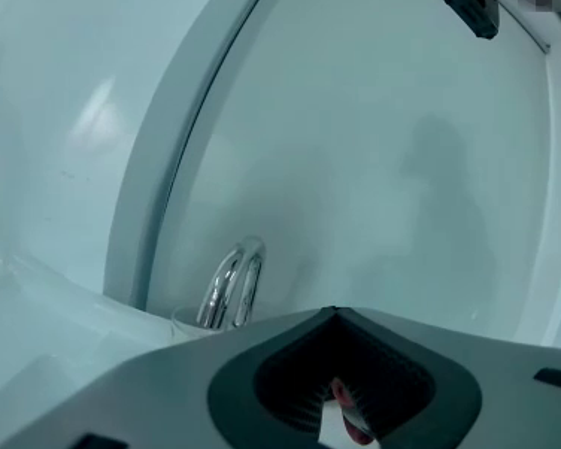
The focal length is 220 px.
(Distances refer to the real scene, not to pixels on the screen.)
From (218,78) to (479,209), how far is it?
937 millimetres

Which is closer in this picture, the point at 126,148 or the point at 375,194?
the point at 126,148

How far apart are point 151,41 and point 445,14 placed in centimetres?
105.3

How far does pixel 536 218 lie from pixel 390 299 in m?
0.909

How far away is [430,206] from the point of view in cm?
58.4

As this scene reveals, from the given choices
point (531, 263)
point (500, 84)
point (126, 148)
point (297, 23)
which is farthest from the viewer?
point (531, 263)

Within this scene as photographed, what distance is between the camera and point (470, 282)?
62.7 centimetres

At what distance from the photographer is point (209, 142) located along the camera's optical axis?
53.2cm

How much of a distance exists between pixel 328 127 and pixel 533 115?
1155 mm

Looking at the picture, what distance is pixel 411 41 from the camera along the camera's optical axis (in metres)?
0.531

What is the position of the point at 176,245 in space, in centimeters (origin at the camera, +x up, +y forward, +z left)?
(-5.2, 54.8, 25.2)

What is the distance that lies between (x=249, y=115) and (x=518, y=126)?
113.9 centimetres

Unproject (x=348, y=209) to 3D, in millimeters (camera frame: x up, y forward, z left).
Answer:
(38, 566, -175)

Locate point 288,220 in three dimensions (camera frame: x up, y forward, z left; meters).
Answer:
(0.011, 0.558, -0.019)

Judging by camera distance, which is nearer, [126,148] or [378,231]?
[126,148]

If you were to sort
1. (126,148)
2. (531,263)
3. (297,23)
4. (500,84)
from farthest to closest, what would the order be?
(531,263)
(500,84)
(297,23)
(126,148)

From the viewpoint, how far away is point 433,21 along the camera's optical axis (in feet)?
1.728

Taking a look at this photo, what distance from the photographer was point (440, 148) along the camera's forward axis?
0.571 meters

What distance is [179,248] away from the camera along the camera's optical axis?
54.9 centimetres

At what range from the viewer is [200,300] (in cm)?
56.2

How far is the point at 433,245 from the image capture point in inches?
23.46

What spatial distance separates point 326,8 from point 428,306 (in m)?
1.023

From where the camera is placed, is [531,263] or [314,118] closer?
[314,118]
